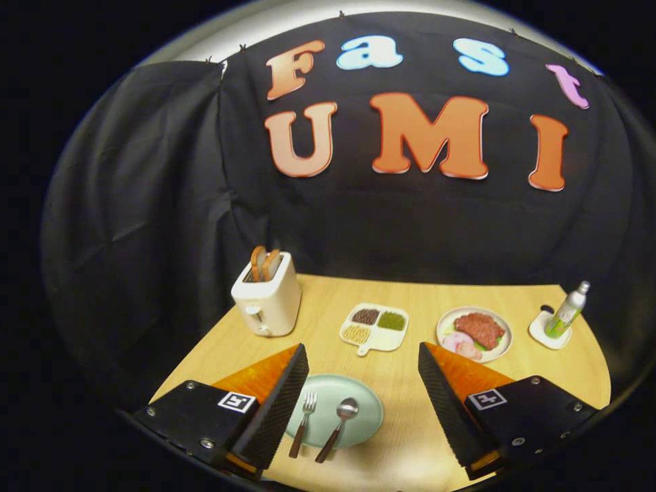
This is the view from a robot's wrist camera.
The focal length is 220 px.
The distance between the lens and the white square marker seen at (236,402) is 6.5 cm.
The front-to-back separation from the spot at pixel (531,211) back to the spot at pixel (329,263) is 43.7 cm.
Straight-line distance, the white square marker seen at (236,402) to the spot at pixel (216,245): 99.2 cm.
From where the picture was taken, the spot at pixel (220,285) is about 98.0 cm away.
